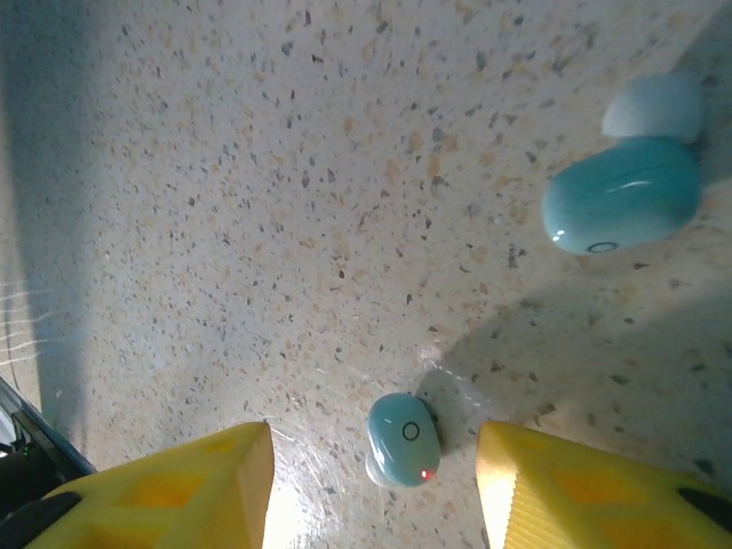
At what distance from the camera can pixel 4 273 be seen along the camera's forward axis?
403mm

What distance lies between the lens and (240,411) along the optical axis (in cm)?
16.7

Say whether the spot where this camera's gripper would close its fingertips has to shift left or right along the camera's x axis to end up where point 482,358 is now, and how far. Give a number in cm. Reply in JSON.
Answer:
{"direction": "right", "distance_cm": 2.3}

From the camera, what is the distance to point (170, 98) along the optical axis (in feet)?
0.52

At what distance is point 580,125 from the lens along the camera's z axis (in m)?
0.07

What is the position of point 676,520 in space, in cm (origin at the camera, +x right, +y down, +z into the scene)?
(4.0, 3.1, 5.7)

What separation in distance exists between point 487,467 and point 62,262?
0.29 m

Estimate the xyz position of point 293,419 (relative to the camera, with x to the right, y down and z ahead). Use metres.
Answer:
(-0.024, 0.046, 0.146)

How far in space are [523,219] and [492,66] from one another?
0.095ft

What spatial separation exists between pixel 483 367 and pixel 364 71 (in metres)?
0.07

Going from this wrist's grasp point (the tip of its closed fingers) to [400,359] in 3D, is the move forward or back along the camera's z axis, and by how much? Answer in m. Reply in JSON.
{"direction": "forward", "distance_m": 0.018}

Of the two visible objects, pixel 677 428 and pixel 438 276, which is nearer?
pixel 677 428

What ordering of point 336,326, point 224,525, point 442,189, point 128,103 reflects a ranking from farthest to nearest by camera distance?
point 128,103 → point 336,326 → point 442,189 → point 224,525

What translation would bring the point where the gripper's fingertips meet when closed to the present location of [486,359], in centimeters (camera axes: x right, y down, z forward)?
(2.4, -1.7, 0.2)

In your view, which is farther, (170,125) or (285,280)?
(170,125)

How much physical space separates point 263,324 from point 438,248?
73 millimetres

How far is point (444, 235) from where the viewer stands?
0.10 m

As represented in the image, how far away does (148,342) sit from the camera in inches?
8.43

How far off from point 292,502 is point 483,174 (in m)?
0.13

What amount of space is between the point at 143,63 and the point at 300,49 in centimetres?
8.8

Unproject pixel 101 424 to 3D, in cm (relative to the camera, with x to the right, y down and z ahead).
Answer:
(-17.5, 9.6, 29.1)

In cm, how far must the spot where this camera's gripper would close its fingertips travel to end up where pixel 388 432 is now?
0.9

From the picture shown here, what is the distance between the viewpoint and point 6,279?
0.40 metres

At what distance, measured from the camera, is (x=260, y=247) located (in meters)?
0.14

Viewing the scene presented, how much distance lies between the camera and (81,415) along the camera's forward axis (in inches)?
12.54

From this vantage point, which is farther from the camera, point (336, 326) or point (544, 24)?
point (336, 326)

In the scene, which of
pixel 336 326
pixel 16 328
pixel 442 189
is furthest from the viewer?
pixel 16 328
